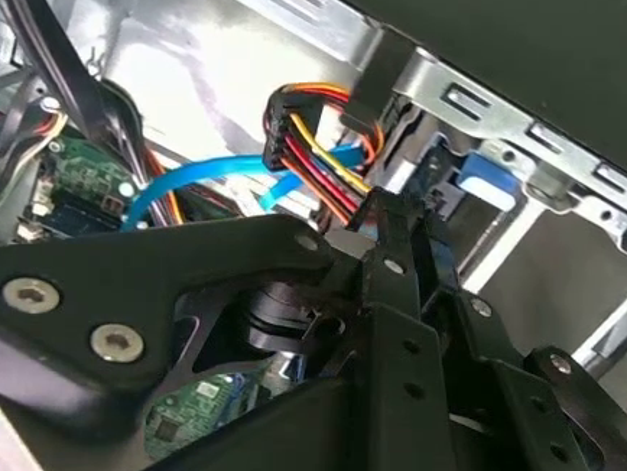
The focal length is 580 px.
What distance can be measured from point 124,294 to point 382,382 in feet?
0.122

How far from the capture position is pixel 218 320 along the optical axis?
0.107m

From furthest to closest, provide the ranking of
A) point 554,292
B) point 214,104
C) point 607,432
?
point 214,104, point 554,292, point 607,432

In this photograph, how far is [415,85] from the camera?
0.471ft

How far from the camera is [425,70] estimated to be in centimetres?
14.1

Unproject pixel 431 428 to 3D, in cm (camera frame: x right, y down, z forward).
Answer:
(1.6, 2.5, 7.4)

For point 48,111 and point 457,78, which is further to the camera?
point 48,111

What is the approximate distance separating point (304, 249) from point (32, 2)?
0.131 m

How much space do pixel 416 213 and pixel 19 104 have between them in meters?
0.182

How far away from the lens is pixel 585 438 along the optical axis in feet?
0.326

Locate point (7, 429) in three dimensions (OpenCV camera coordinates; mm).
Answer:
(-34, 22, 66)

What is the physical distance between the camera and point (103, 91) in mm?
245

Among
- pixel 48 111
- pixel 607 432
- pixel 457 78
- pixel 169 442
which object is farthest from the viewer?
pixel 169 442

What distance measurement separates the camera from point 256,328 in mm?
107

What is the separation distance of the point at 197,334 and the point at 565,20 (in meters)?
0.105

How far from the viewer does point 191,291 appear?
3.47 inches

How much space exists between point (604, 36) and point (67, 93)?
16.7 cm

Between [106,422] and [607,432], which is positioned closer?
[106,422]

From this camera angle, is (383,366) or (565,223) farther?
(565,223)

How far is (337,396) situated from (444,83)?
9.0cm

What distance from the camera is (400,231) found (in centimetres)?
13.8

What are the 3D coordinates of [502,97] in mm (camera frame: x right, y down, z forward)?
(47, -34, 140)

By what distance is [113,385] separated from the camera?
0.066m
